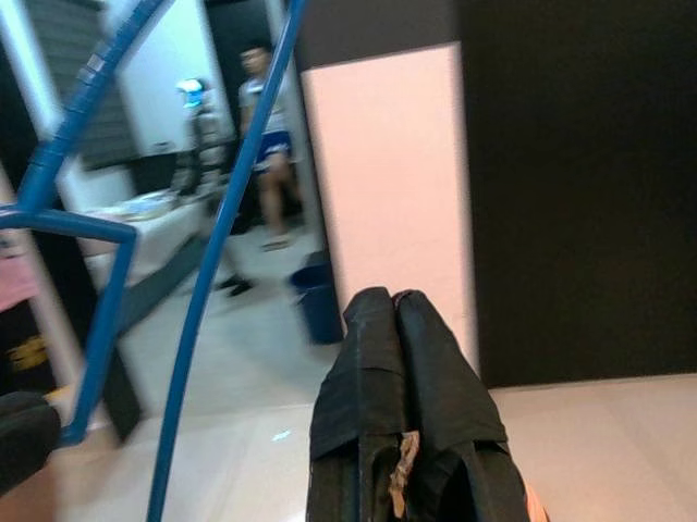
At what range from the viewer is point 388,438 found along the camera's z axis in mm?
61

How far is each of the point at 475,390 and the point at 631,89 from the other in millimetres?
999

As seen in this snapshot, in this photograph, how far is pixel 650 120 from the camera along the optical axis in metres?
0.86

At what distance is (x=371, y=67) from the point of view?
0.86 metres

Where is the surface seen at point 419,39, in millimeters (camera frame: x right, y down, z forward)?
(136, -410, 827)

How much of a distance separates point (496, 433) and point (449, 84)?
89.5cm

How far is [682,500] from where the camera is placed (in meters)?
0.86

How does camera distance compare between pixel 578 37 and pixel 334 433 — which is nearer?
pixel 334 433

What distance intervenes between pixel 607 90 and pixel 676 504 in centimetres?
82.0

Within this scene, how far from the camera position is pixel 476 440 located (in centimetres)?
6.1

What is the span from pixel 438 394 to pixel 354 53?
88.1 cm

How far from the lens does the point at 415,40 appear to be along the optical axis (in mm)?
829

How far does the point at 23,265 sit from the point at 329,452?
0.96 meters

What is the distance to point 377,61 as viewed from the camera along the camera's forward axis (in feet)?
2.81

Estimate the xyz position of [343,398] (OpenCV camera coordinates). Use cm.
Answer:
(-0.1, 2.2, 6.7)

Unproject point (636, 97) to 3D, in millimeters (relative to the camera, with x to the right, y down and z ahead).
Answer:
(562, -309, 847)

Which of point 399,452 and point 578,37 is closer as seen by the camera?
point 399,452

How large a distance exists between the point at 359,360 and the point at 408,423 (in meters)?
0.01

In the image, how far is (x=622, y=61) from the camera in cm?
82.8

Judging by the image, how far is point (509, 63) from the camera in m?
0.83
